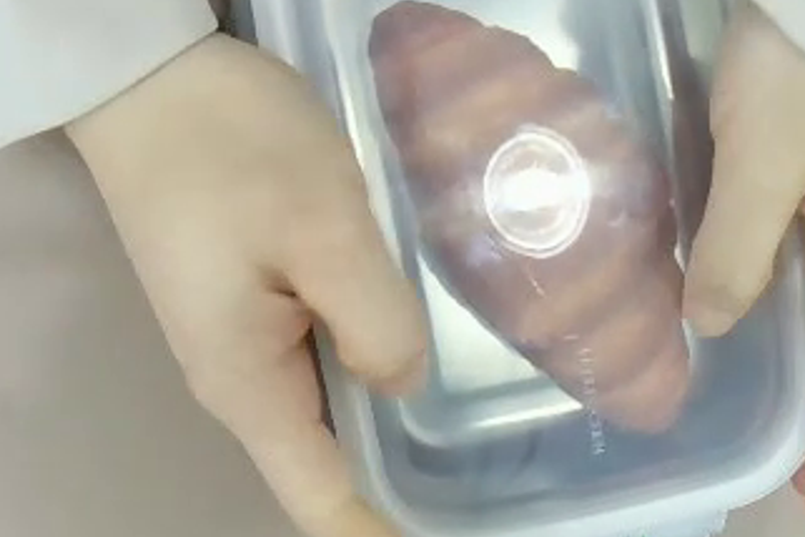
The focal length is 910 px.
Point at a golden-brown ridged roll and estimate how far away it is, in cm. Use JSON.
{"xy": [542, 199], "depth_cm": 24.3}
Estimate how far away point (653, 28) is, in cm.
26.9
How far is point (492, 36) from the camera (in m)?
0.244
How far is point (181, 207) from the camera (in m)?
0.191
